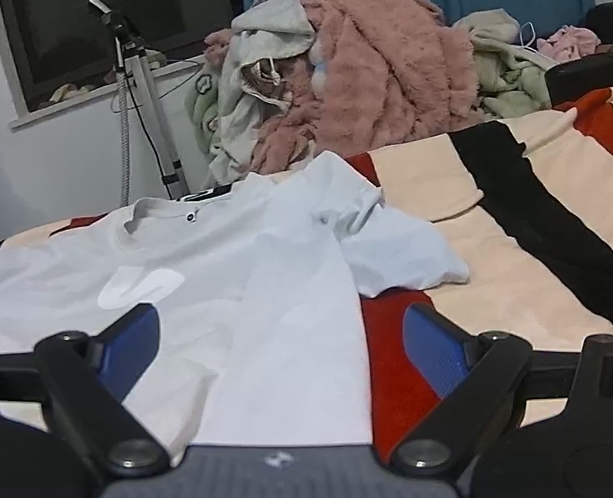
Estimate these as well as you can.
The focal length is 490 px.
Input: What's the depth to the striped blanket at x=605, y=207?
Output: about 18.0 in
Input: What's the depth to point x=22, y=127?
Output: about 65.6 in
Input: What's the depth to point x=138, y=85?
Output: about 53.6 in
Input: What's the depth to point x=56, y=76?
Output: about 66.5 in
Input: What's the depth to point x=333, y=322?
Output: about 14.0 in
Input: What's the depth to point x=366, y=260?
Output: about 17.7 in
